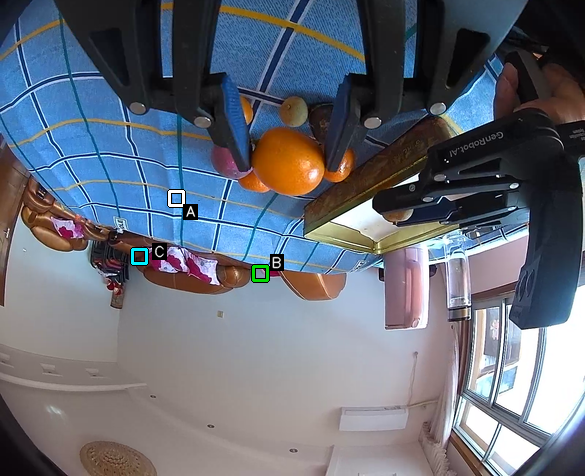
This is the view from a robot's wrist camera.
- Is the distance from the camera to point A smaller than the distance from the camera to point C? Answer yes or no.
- yes
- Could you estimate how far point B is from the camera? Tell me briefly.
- Estimated at 2.88 m.
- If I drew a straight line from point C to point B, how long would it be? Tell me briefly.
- Around 1.98 m.
